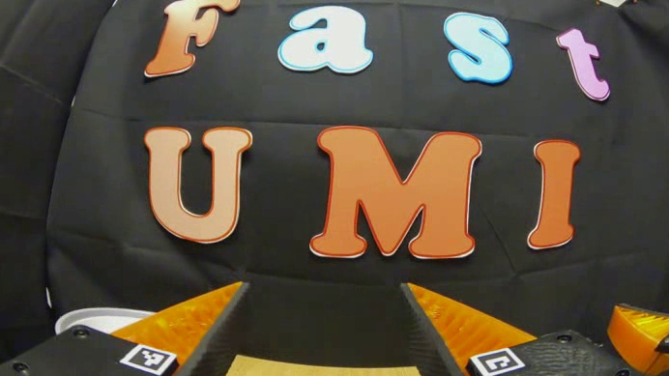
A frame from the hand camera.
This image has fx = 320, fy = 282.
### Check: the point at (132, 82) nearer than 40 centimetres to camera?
No.

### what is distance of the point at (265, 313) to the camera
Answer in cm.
The point at (265, 313) sits about 51.5 centimetres away.

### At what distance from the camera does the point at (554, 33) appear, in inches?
About 20.0 inches from the camera.

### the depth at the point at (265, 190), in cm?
I'd say 50.3 centimetres.

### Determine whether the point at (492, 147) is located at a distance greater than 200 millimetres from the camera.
Yes.

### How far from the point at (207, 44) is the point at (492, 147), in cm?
roughly 63.2 centimetres

